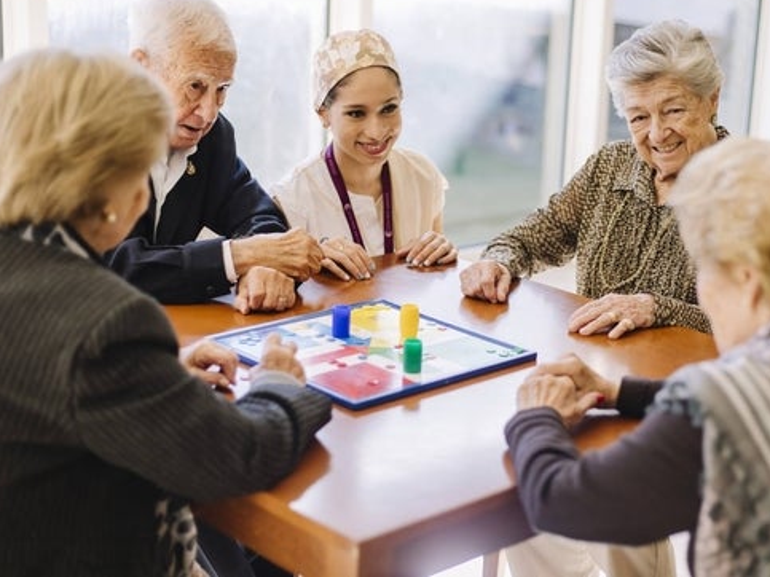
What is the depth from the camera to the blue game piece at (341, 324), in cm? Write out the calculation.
Edges: (341, 304), (340, 339)
Actual size across the view ≈ 6.3 cm
Apparent size = sqrt((341 - 340)^2 + (339 - 304)^2) = 35 px
Focal length ≈ 1230 px
Depth = focal length * actual size / apparent size = 1230 * 6.3 / 35 = 221.4 cm
